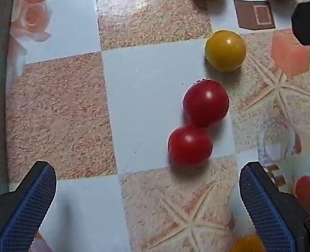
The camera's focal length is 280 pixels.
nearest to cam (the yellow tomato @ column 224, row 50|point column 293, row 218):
point column 293, row 218
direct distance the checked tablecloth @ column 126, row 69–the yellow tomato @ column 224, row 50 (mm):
52
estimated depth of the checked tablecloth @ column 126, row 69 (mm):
146
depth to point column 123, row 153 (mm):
144
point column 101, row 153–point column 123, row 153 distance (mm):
12
